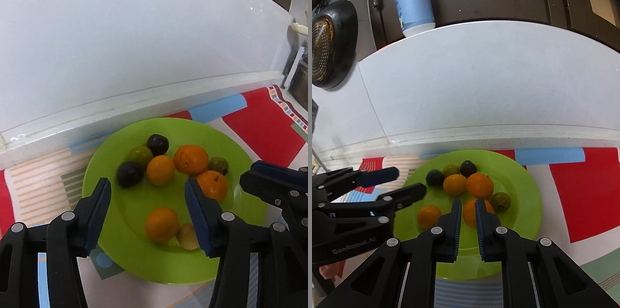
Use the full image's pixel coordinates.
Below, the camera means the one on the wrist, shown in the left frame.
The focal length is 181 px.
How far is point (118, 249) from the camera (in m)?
0.14
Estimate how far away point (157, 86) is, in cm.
25.5
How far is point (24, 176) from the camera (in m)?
0.19
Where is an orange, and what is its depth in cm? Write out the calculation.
Location: (160, 170)
Opposite edges: (154, 157), (167, 184)
Size in the image = √((167 - 154)² + (184 - 157)²) = 30 px
Physical size ≈ 3.4 cm
Distance = focal length × physical size / size in the image = 181 × 3.4 / 30 = 20.5 cm
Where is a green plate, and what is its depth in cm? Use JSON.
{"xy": [247, 215], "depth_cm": 17.3}
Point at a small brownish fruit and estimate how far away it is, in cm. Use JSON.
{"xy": [187, 236], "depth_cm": 14.6}
